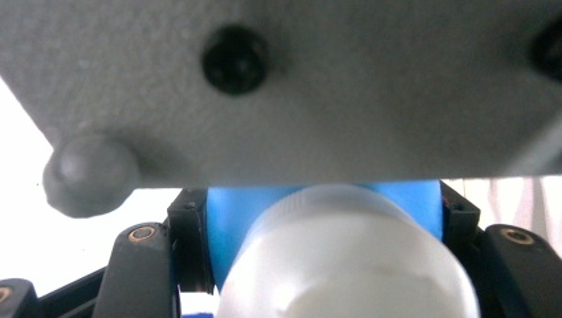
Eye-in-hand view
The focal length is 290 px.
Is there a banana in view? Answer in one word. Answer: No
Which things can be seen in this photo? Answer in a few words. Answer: Gripper parts, a blue object, a white rounded cap
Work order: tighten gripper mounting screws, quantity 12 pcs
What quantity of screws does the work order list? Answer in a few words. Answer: 12 pcs
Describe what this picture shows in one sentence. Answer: A close-up view from a gripper shows a blue object with a white rounded cap between dark gripper parts, against a very bright background.
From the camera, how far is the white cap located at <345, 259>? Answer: 1.9 inches
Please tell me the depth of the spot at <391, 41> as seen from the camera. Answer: 1.5 inches
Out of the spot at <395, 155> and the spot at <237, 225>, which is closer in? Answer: The spot at <395, 155>
